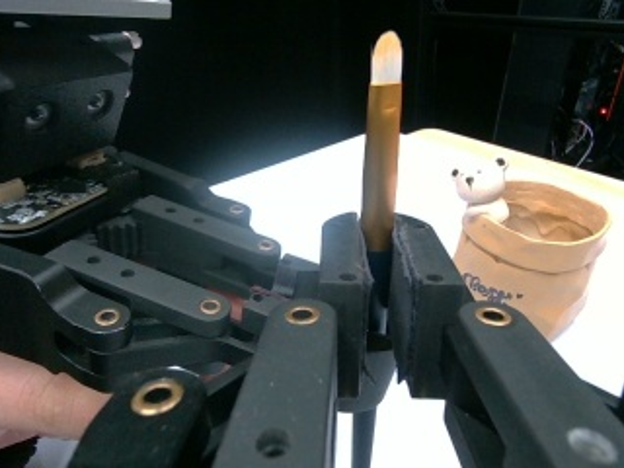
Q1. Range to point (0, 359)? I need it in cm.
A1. 11.8 cm

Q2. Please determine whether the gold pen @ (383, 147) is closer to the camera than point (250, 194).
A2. yes

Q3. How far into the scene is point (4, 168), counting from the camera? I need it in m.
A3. 0.106 m

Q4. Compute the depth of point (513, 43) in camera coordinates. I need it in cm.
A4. 121.8 cm

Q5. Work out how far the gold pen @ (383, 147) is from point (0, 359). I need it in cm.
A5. 11.5 cm

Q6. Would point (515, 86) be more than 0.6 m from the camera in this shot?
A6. yes

